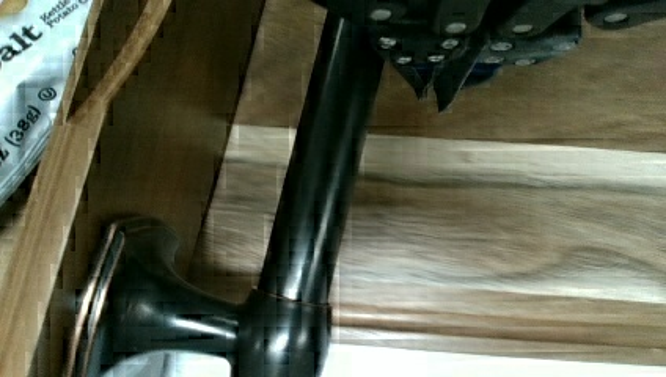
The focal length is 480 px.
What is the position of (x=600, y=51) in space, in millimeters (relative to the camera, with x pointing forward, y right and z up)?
(220, 118, 60)

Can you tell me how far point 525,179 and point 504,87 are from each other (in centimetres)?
4.3

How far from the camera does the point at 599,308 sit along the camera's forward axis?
0.204m

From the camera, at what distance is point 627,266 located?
206 mm

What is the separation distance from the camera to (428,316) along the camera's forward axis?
8.13 inches

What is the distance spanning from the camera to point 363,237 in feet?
0.695

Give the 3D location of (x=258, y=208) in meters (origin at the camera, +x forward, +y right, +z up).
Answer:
(0.209, -0.035, -0.011)

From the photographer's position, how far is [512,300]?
0.676 ft

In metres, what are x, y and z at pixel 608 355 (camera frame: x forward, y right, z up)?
(0.200, 0.111, -0.071)

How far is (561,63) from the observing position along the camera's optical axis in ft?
0.719

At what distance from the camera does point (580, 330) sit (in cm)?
20.3

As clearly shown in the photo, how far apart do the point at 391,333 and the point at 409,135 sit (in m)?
0.086

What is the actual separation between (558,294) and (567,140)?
0.067 meters

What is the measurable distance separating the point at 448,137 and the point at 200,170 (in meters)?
0.108

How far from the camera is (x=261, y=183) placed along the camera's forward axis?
8.30 inches

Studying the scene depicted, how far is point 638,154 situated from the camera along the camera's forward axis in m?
0.213

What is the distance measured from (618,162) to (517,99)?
0.051 meters

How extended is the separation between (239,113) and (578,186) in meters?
0.152
